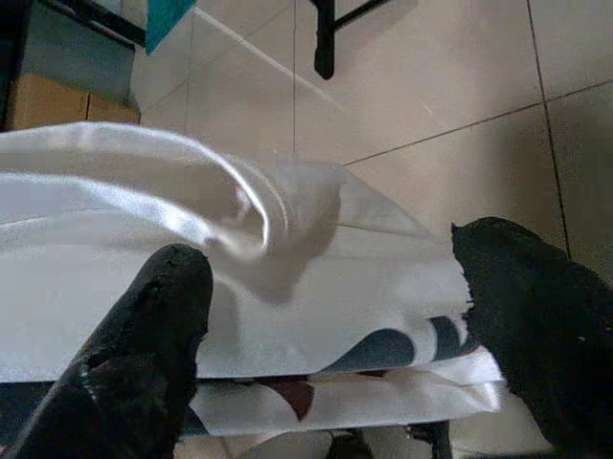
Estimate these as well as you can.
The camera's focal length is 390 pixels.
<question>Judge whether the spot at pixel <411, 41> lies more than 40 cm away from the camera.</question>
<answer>yes</answer>
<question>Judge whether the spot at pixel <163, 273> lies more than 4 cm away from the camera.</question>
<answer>yes</answer>
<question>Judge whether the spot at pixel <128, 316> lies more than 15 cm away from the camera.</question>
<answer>no</answer>
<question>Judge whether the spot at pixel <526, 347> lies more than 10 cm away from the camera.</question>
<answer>no</answer>
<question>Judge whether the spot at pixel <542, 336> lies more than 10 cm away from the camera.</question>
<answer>no</answer>
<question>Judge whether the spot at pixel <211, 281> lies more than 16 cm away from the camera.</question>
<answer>no</answer>
